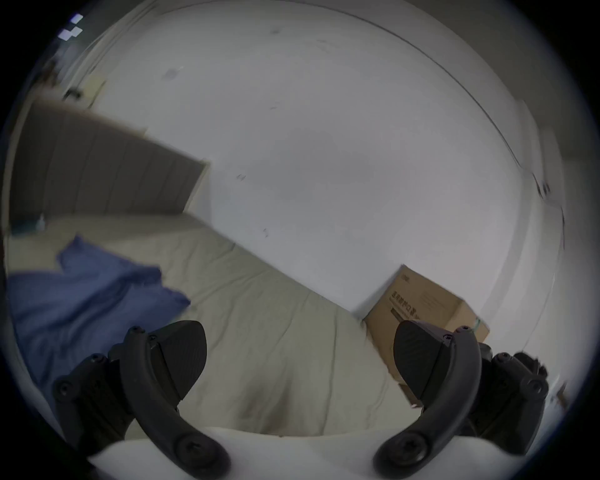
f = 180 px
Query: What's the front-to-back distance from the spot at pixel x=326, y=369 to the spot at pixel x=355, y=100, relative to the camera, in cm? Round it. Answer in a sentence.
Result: The front-to-back separation from the spot at pixel x=326, y=369 back to the spot at pixel x=355, y=100 is 50 centimetres.
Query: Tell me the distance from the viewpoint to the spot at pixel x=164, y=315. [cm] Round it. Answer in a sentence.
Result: The depth at the spot at pixel x=164, y=315 is 32 centimetres.
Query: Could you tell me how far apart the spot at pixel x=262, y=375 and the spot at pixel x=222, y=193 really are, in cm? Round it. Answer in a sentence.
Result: The 3D distance between the spot at pixel x=262, y=375 and the spot at pixel x=222, y=193 comes to 107 centimetres.
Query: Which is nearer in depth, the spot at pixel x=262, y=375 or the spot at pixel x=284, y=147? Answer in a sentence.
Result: In this photo, of the spot at pixel x=262, y=375 and the spot at pixel x=284, y=147, the one closer to the camera is the spot at pixel x=262, y=375.
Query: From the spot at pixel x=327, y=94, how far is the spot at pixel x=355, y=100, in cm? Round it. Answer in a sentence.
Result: The straight-line distance between the spot at pixel x=327, y=94 and the spot at pixel x=355, y=100 is 21 centimetres.
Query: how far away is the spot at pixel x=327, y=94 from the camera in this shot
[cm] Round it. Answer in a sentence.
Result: Relative to the camera, the spot at pixel x=327, y=94 sits at a depth of 99 centimetres.
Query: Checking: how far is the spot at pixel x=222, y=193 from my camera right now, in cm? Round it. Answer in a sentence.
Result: The spot at pixel x=222, y=193 has a depth from the camera of 109 centimetres.
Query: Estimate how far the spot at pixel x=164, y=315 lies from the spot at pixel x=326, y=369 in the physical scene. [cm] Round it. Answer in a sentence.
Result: The vector from the spot at pixel x=326, y=369 to the spot at pixel x=164, y=315 has a length of 51 centimetres.
